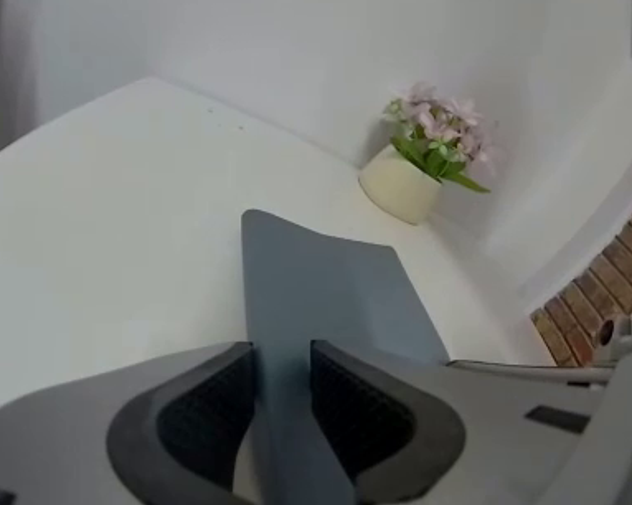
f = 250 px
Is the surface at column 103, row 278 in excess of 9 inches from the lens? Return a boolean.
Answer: false
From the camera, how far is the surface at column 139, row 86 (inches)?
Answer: approx. 9.5 inches
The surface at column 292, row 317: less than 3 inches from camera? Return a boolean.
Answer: false
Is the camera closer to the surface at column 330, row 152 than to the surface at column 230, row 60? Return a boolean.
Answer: false
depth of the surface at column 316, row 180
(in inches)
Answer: approx. 12.3 inches
